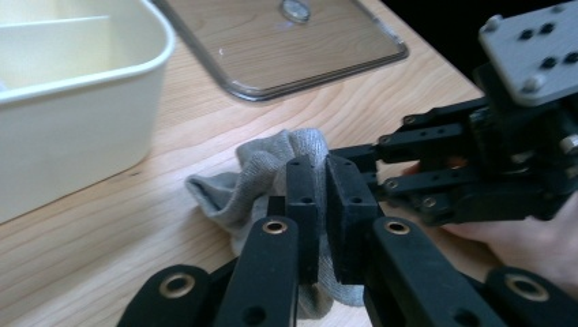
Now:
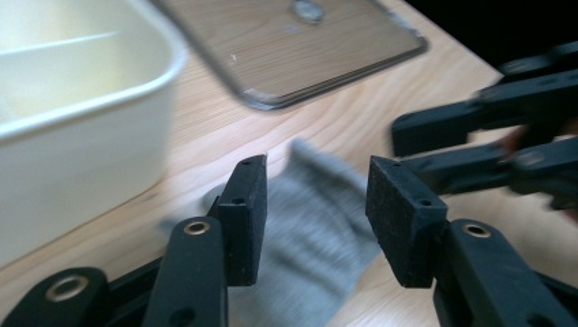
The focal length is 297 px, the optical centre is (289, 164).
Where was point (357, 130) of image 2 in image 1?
[335, 125]
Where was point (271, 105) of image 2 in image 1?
[254, 97]
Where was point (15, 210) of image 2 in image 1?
[10, 172]
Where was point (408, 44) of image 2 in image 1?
[389, 49]
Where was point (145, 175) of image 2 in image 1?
[131, 151]
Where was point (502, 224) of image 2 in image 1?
hidden
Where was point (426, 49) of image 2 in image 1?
[405, 55]
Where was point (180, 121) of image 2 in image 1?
[166, 106]
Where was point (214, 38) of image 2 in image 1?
[203, 29]
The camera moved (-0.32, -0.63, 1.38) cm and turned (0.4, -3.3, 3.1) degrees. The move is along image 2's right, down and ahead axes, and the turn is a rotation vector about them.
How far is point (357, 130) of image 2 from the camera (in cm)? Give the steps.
Same point in image 1: (335, 125)
Lens distortion: small
With the camera's turn undone = (335, 125) rotated by (-0.4, 3.3, -3.1) degrees = (350, 124)
Disparity in x = 350 - 357 = -7 px, too small to triangulate
Estimated depth ≈ 24.0 cm
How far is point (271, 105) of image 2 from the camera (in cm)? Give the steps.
Same point in image 1: (254, 97)
Lens distortion: small
With the camera's turn undone = (254, 97) rotated by (-0.4, 3.3, -3.1) degrees = (268, 101)
Disparity in y = 101 - 105 = -4 px, too small to triangulate
Estimated depth ≈ 22.1 cm
